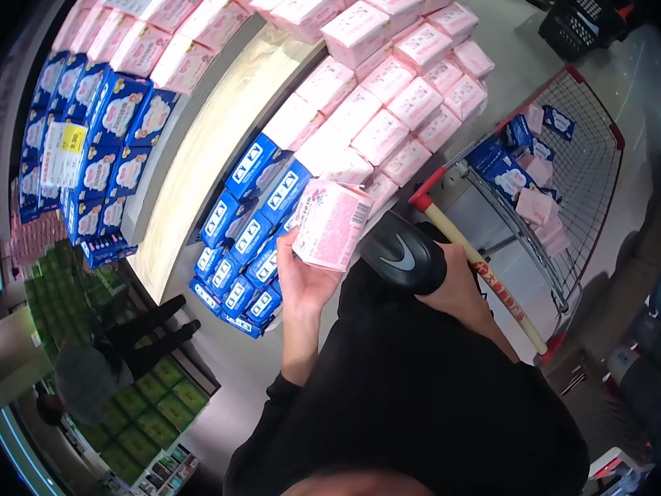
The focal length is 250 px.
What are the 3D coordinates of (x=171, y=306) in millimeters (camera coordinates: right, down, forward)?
(-1584, 559, 2098)

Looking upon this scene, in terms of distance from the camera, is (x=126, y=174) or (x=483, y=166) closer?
(x=126, y=174)

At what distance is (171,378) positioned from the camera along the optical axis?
193.2cm

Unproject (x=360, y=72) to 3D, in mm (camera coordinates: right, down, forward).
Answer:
(53, -339, 398)

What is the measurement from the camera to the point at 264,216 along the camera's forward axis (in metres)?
0.55

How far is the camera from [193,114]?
432 millimetres

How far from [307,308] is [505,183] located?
520 millimetres

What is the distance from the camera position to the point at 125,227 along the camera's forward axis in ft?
1.74

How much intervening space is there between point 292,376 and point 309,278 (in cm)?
15.8

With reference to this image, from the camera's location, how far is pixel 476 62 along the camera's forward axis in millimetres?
364

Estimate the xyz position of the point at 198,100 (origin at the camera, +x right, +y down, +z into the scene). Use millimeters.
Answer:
(-278, -309, 413)

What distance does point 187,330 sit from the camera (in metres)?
2.10

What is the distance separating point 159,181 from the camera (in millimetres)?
496

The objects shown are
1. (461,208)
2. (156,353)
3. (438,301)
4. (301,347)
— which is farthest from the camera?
(156,353)

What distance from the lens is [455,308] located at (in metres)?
0.28

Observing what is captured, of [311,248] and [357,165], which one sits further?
[357,165]

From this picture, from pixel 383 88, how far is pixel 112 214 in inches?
28.18

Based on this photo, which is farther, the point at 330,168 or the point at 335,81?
the point at 330,168

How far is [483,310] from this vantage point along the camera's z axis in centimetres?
27.7

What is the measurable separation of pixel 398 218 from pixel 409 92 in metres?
0.30

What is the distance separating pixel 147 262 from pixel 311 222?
0.59 metres

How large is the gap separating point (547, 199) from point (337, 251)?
485 mm

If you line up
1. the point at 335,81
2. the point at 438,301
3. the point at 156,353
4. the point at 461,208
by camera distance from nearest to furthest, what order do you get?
1. the point at 438,301
2. the point at 335,81
3. the point at 461,208
4. the point at 156,353
